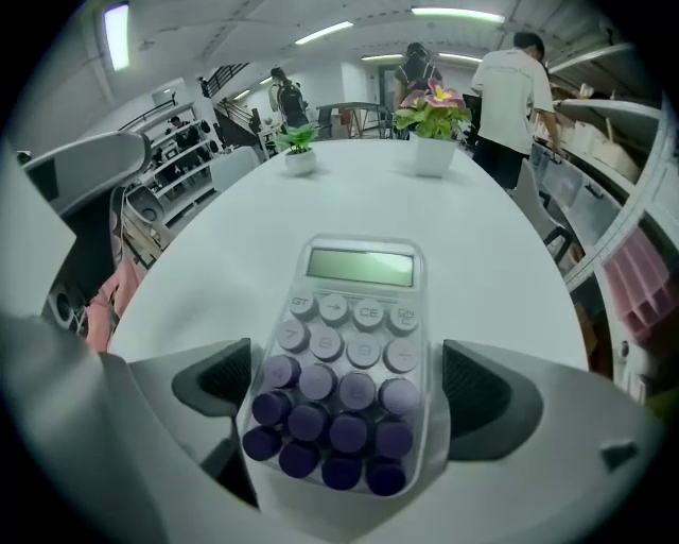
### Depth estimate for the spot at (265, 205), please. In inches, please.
Close to 9.2 inches.

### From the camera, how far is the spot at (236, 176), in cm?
Approximately 191.8 centimetres.

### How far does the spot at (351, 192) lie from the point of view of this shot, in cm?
22.6 centimetres, roughly.

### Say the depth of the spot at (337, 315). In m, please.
Estimated at 0.088 metres.

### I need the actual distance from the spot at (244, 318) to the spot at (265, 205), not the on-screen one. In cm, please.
They're about 18.5 centimetres apart.

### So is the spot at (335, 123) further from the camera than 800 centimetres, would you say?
No

